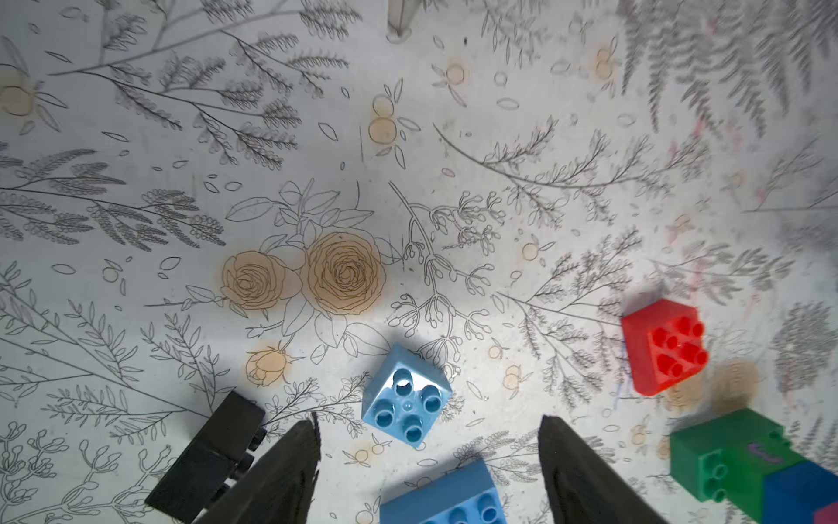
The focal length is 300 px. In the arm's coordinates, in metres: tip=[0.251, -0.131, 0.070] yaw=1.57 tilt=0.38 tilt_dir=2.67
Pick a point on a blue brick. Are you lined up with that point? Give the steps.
Blue brick: at (408, 390)
Going straight down, the gripper lands at: (408, 369)
Offset right in the image ≈ 0.000 m
Offset up in the image ≈ -0.008 m
Image right, in the arm's axes = (cos(yaw), sin(yaw)) = (cos(1.57), sin(1.57)) = (0.001, 1.000)
Image up, in the arm's axes = (-sin(yaw), cos(yaw)) = (-1.000, 0.001)
Move = offset right · image right + offset up · image up = 0.000 · (0.001, 1.000) + (-0.008) · (-1.000, 0.001) = (0.008, 0.000) m
Target = tip + move = (0.251, -0.131) + (0.008, 0.000) = (0.259, -0.131) m
Distance to move = √(0.008² + 0.000²) = 0.008 m
Lined up (within 0.02 m)? 0.008 < 0.02, so yes
